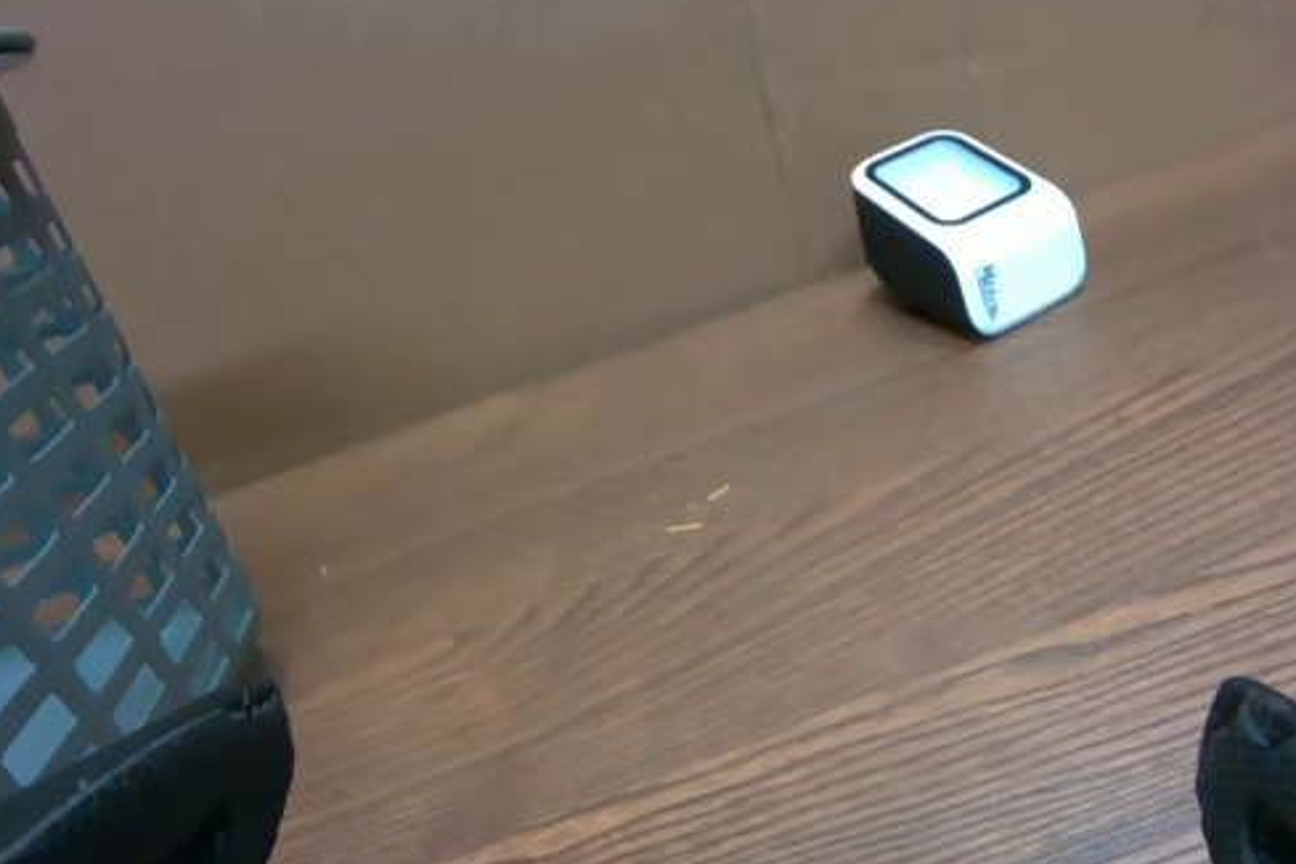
Let me know the length of the white barcode scanner at x=968, y=223. Give it in cm. Digits only. -> 14.6
Planning a pinch grasp on the white barcode scanner at x=968, y=223: how wide is it? Give it in cm. Digits only. -> 10.0
